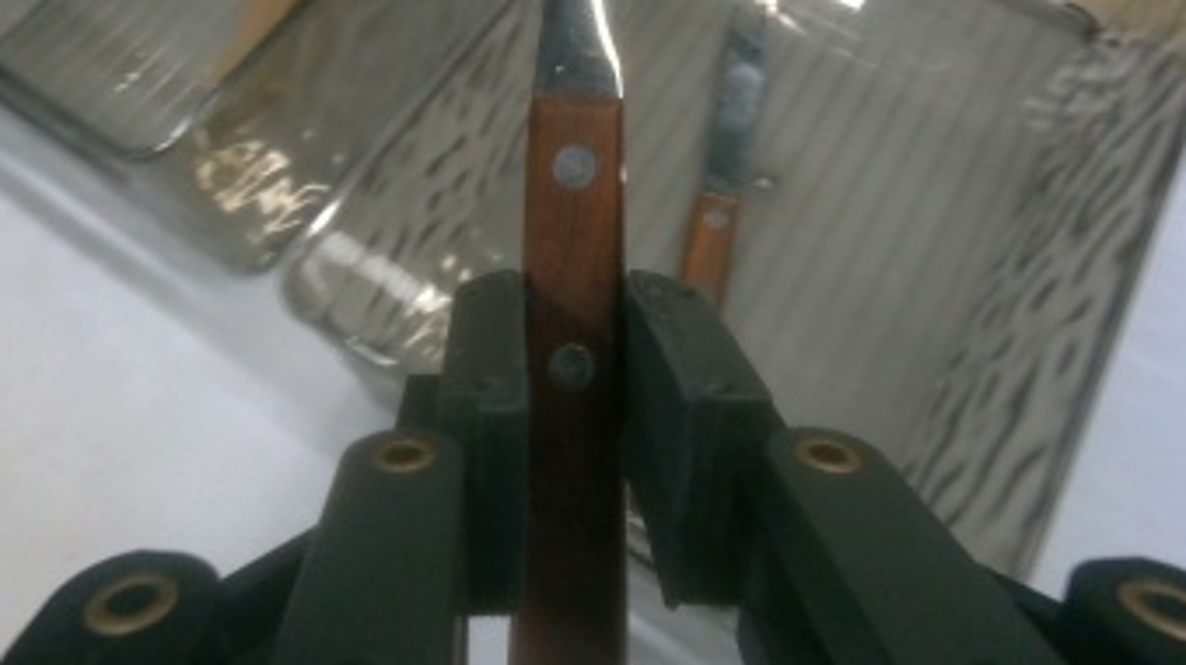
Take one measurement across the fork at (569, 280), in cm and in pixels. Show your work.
Physical size ≈ 1.1 cm
Opposite edges: (526, 280), (620, 280)
Size in the image = 620 - 526 = 94 px
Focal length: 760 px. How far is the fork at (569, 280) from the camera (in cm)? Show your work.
Depth = focal length * physical size / size in the image = 760 * 1.1 / 94 = 8.9 cm
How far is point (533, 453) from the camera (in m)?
0.088
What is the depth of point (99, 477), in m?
0.224
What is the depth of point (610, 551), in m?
0.086
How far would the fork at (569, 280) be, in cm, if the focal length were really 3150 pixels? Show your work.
Depth = focal length * physical size / size in the image = 3150 * 1.1 / 94 = 36.9 cm
